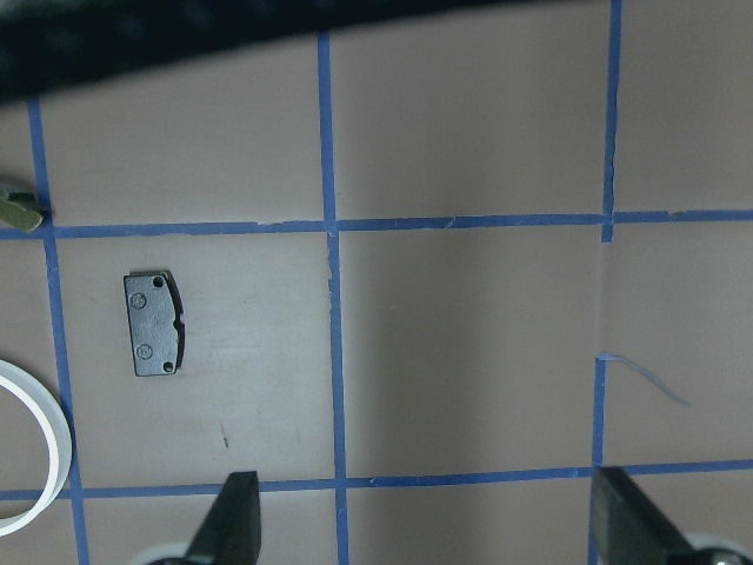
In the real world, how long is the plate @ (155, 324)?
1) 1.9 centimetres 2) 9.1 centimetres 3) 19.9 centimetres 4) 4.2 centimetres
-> 2
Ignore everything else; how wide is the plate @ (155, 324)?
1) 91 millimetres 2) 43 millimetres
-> 2
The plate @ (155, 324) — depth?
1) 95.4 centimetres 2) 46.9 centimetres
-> 2
